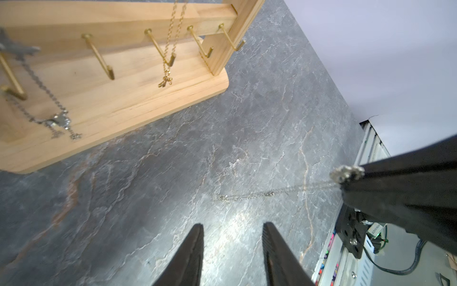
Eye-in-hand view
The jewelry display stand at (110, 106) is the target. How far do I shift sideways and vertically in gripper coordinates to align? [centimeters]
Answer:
The gripper should go 12.2 centimeters to the left and 4.4 centimeters up.
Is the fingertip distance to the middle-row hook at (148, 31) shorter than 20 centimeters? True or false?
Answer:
True.
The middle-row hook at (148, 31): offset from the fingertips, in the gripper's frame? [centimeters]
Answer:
Measured from the fingertips in gripper coordinates, the middle-row hook at (148, 31) lies 6.4 centimeters to the left, 10.3 centimeters up and 8.6 centimeters forward.
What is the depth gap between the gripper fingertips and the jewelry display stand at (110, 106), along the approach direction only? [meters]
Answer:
Around 0.098 meters forward.
